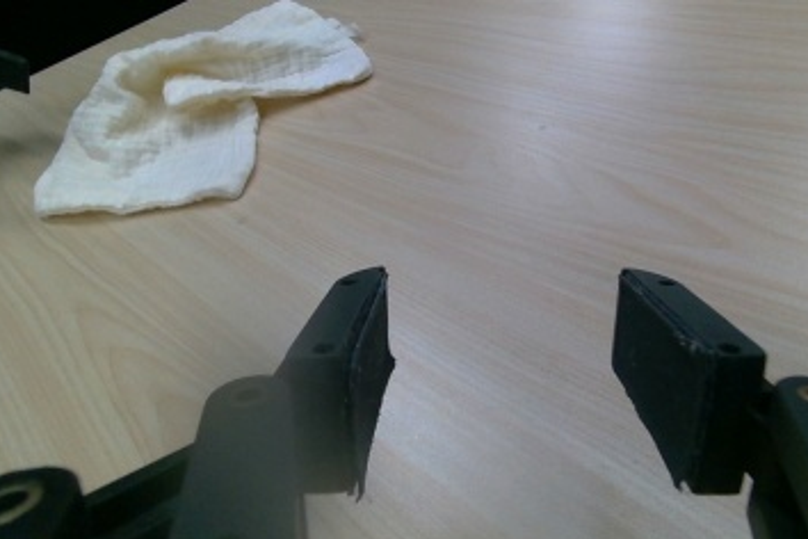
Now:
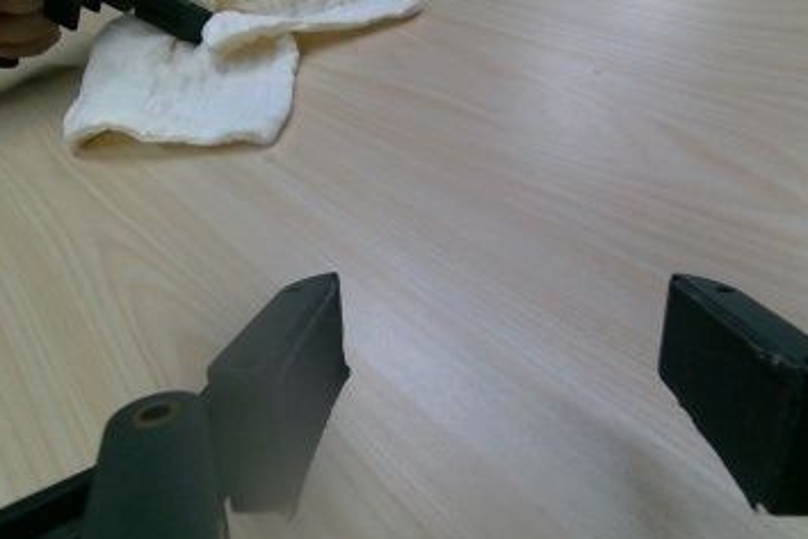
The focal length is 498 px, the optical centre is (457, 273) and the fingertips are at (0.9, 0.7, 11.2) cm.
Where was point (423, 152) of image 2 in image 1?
[383, 207]
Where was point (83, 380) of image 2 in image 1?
[61, 444]
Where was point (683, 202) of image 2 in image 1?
[622, 242]
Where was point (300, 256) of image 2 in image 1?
[272, 312]
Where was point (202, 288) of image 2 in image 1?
[178, 347]
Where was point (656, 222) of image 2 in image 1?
[598, 262]
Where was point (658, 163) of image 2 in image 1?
[599, 208]
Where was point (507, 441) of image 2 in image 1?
[471, 472]
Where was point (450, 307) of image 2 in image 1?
[414, 350]
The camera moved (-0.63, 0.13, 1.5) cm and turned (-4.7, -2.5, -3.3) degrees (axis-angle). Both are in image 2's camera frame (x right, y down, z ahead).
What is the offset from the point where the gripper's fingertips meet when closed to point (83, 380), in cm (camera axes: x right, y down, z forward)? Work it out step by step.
Same point in image 1: (61, 444)
Lens distortion: small
Without the rotation = (61, 444) rotated by (4.7, 2.5, 3.3) degrees = (96, 374)
Parallax in x = 96 − 83 = 13 px
Pixels from centre = 96 − 457 = -361 px
Depth = (focal length × move right − pixels from centre × move ahead) / parallax = (498 × (-0.63) − (-361) × 1.5) / 13 = (-313.74 − (-541.5)) / 13 = 227.76 / 13 = 17.5 cm
Right of the camera ≈ -13.3 cm
Down from the camera ≈ 3.8 cm
From the fingertips = (right, down, depth) − fingertips = (-13.3, 3.8, 17.5) − (0.9, 0.7, 11.2) = (-14.2, 3.1, 6.3) cm
Between the fingers? no
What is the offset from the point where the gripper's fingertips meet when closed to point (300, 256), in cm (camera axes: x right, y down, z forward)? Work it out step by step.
Same point in image 1: (272, 312)
Lens distortion: small
Without the rotation = (272, 312) rotated by (4.7, 2.5, 3.3) degrees = (296, 261)
Parallax in y = 261 − 256 = 5 px, too small to triangulate
Depth ≈ 19.5 cm
Right of the camera = (x − centre x) × depth / focal length = (300 − 457) × 19.5 / 498 = -6.1 cm
Down from the camera = (y − centre y) × depth / focal length = (256 − 273) × 19.5 / 498 = -0.7 cm
From the fingertips = (right, down, depth) − fingertips = (-6.1, -0.7, 19.5) − (0.9, 0.7, 11.2) = (-7.0, -1.4, 8.3) cm
Between the fingers? no
